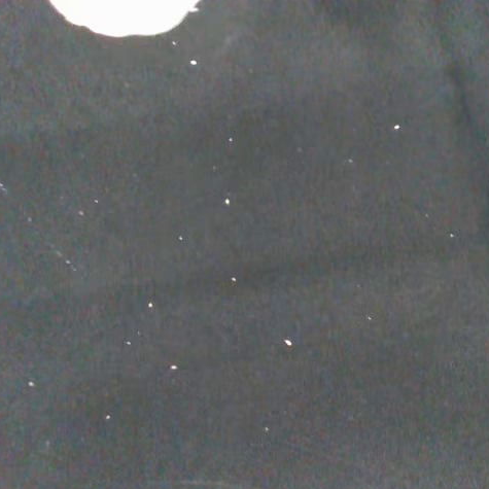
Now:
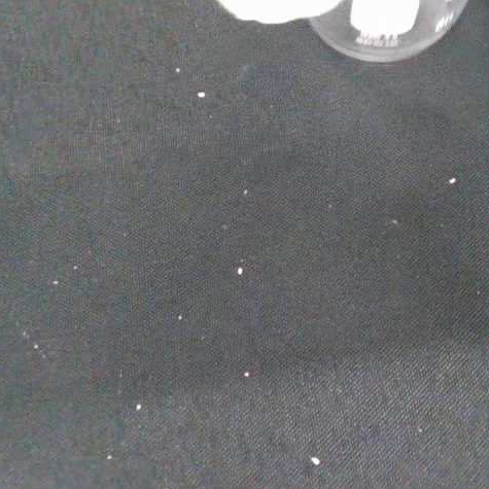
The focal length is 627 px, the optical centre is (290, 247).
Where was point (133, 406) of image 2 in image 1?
[146, 304]
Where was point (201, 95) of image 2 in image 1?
[193, 62]
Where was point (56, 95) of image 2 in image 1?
[75, 66]
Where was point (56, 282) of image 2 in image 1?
[81, 213]
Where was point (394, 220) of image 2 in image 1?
[350, 160]
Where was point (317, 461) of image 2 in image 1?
[289, 343]
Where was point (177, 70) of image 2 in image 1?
[173, 44]
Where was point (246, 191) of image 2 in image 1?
[231, 140]
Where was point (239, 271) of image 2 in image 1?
[226, 201]
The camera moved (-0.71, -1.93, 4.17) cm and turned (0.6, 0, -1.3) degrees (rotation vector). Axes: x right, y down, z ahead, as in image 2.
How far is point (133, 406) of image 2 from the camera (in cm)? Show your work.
Match in image 1: (146, 304)
Lens distortion: small
With the camera's turn undone = (146, 304) rotated by (-0.6, 0, 1.3) degrees = (145, 307)
Disparity in y = 307 - 406 = -99 px
Pixels from centre = 307 - 247 = 60 px
Depth = (focal length · move down - pixels from centre · move ahead) / disparity = (627 · (-1.93) - 60 · 4.17) / (-99) = (-1210.11 - 250.2) / (-99) = -1460.31 / (-99) = 14.8 cm
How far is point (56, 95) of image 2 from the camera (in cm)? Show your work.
Match in image 1: (75, 66)
Lens distortion: small
With the camera's turn undone = (75, 66) rotated by (-0.6, 0, 1.3) degrees = (80, 68)
Disparity in y = 68 - 95 = -27 px
Pixels from centre = 68 - 247 = -179 px
Depth = (focal length · move down - pixels from centre · move ahead) / disparity = (627 · (-1.93) - (-179) · 4.17) / (-27) = (-1210.11 - (-746.43)) / (-27) = -463.68 / (-27) = 17.2 cm
